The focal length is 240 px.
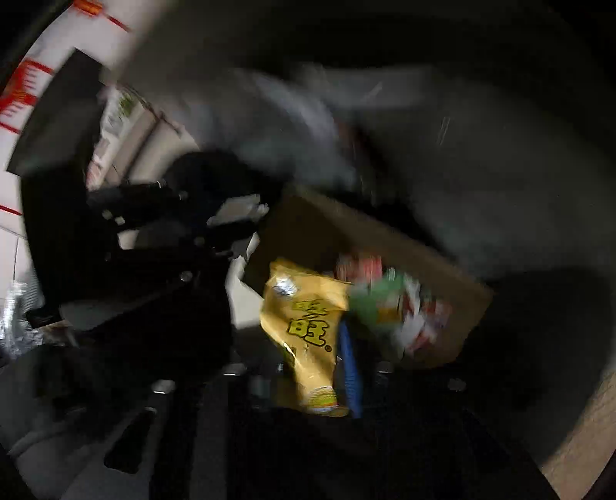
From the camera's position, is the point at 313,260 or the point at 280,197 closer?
the point at 280,197

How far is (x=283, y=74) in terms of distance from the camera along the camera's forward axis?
3.81 inches

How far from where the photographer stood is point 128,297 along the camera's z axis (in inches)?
3.77

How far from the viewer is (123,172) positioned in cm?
161.0

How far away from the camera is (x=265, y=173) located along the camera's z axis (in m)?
0.35

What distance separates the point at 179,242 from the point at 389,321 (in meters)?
0.56

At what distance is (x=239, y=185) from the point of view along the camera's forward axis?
315 millimetres

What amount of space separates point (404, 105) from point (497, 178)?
2.45 inches

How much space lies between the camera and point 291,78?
0.320 ft

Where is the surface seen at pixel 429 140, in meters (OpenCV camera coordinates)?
(0.062, -0.065, 0.098)

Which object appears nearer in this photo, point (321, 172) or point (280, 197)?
point (321, 172)

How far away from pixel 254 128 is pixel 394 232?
22.0cm

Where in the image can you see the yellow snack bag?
[304, 327]

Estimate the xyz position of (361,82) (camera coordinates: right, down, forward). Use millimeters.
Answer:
(23, -81, 79)

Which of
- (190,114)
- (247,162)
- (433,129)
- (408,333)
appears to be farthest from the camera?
(408,333)

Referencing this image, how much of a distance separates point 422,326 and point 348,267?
10.22 inches

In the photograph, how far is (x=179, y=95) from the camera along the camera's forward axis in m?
0.16

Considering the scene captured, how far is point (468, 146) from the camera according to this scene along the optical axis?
8.3 centimetres
